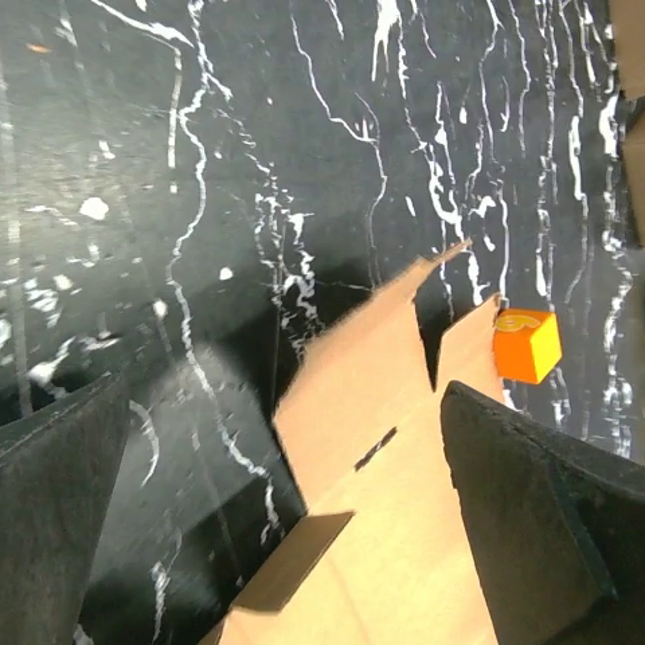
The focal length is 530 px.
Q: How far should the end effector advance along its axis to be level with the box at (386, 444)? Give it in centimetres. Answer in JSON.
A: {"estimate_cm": 3.6}
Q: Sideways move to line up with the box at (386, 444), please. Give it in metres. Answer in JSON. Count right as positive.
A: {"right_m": 0.047}
